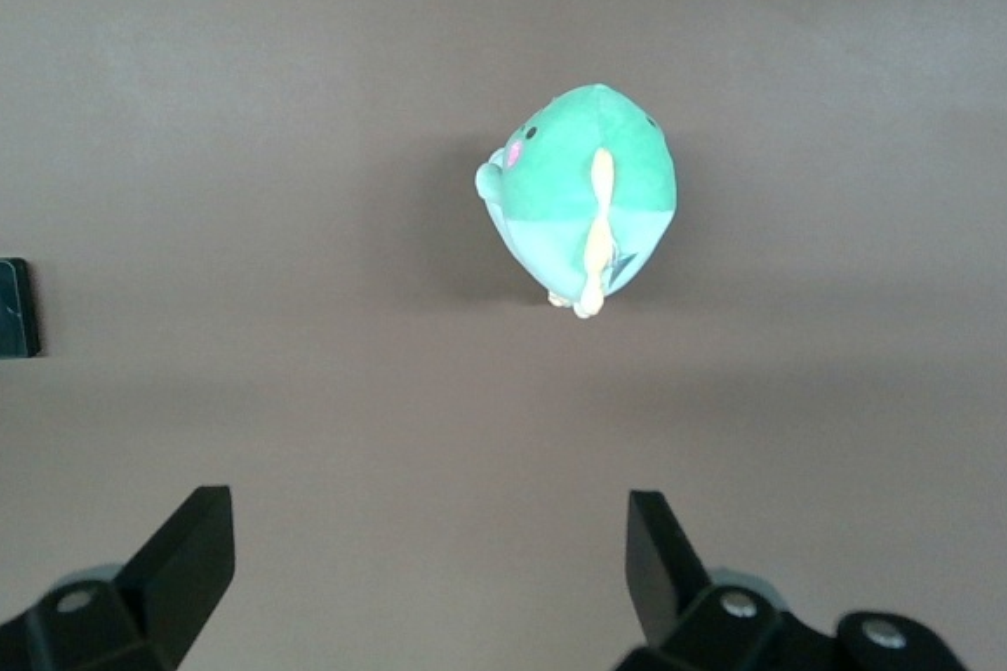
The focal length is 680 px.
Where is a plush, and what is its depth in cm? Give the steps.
Pixel: (578, 190)
Edges: (517, 258), (657, 126)
Size in pixels = sqrt((657 - 517)^2 + (258 - 126)^2) = 192 px
True size: about 11.1 cm
Distance from the camera = focal length * true size / size in pixels = 680 * 11.1 / 192 = 39.3 cm
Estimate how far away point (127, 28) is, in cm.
52.7
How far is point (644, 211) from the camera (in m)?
0.37
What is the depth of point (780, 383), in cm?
56.1
